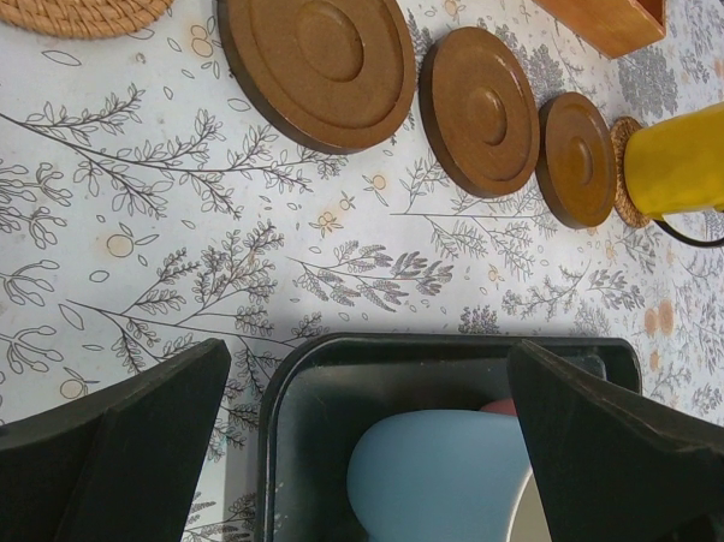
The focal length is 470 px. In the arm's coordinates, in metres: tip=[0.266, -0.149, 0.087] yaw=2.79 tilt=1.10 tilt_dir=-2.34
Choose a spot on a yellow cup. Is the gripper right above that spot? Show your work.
Yellow cup: at (694, 161)
Where the gripper would land: (260, 343)
Offset right in the picture: about 0.339 m
Offset up in the picture: about 0.141 m
Picture right, in the arm's axes = (cos(yaw), sin(yaw)) = (cos(2.79), sin(2.79)) = (-0.939, 0.344)
Picture up, in the arm's axes = (-sin(yaw), cos(yaw)) = (-0.344, -0.939)
Move = offset right * picture right + offset up * picture up = 0.339 * (-0.939, 0.344) + 0.141 * (-0.344, -0.939) = (-0.367, -0.016) m
Target = tip + move = (0.266, -0.149) + (-0.367, -0.016) = (-0.101, -0.165) m
Length of the move = sqrt((-0.367)^2 + (-0.016)^2) = 0.367 m
Lined up (within 0.02 m)? 0.367 >= 0.02, so no
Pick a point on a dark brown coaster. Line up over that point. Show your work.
Dark brown coaster: at (478, 103)
Where the gripper would land: (260, 343)
Offset right in the picture: about 0.144 m
Offset up in the picture: about 0.153 m
Picture right, in the arm's axes = (cos(yaw), sin(yaw)) = (cos(2.79), sin(2.79)) = (-0.939, 0.344)
Picture up, in the arm's axes = (-sin(yaw), cos(yaw)) = (-0.344, -0.939)
Move = offset right * picture right + offset up * picture up = 0.144 * (-0.939, 0.344) + 0.153 * (-0.344, -0.939) = (-0.188, -0.094) m
Target = tip + move = (0.266, -0.149) + (-0.188, -0.094) = (0.078, -0.243) m
Length of the move = sqrt((-0.188)^2 + (-0.094)^2) = 0.210 m
Lined up before the move (within 0.02 m)? 0.210 >= 0.02, so no
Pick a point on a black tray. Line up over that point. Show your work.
Black tray: at (339, 383)
Where the gripper would land: (260, 343)
Offset right in the picture: about 0.042 m
Offset up in the picture: about -0.021 m
Picture right, in the arm's axes = (cos(yaw), sin(yaw)) = (cos(2.79), sin(2.79)) = (-0.939, 0.344)
Picture up, in the arm's axes = (-sin(yaw), cos(yaw)) = (-0.344, -0.939)
Move = offset right * picture right + offset up * picture up = 0.042 * (-0.939, 0.344) + (-0.021) * (-0.344, -0.939) = (-0.032, 0.034) m
Target = tip + move = (0.266, -0.149) + (-0.032, 0.034) = (0.234, -0.115) m
Length of the move = sqrt((-0.032)^2 + 0.034^2) = 0.047 m
Lined up before the move (within 0.02 m)? 0.047 >= 0.02, so no
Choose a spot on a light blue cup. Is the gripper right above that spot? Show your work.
Light blue cup: at (443, 494)
Where the gripper would land: (260, 343)
Offset right in the picture: about 0.039 m
Offset up in the picture: about -0.055 m
Picture right, in the arm's axes = (cos(yaw), sin(yaw)) = (cos(2.79), sin(2.79)) = (-0.939, 0.344)
Picture up, in the arm's axes = (-sin(yaw), cos(yaw)) = (-0.344, -0.939)
Move = offset right * picture right + offset up * picture up = 0.039 * (-0.939, 0.344) + (-0.055) * (-0.344, -0.939) = (-0.018, 0.065) m
Target = tip + move = (0.266, -0.149) + (-0.018, 0.065) = (0.248, -0.084) m
Length of the move = sqrt((-0.018)^2 + 0.065^2) = 0.067 m
Lined up (within 0.02 m)? 0.067 >= 0.02, so no
